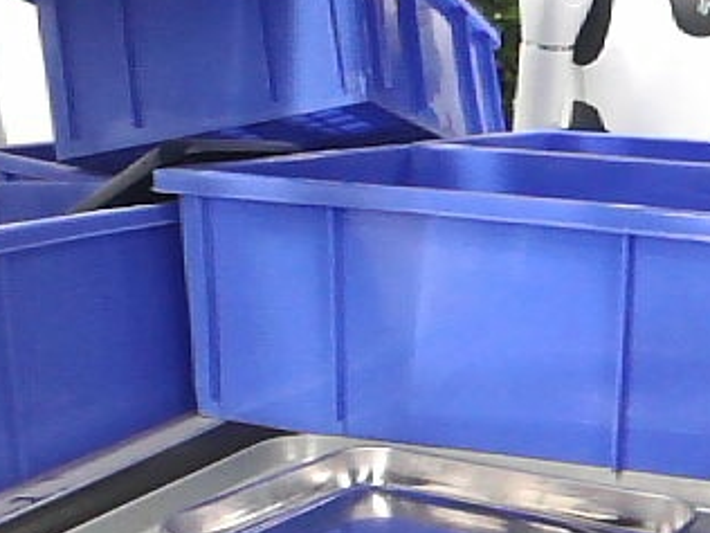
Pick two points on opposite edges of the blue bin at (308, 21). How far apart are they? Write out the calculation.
Physical size ≈ 43.7 cm
Edge pixels: (46, 46), (469, 7)
Apparent size = √((469 − 46)² + (46 − 7)²) = 425 px
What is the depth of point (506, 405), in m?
0.678
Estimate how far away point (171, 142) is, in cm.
103.0
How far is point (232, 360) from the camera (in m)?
0.760
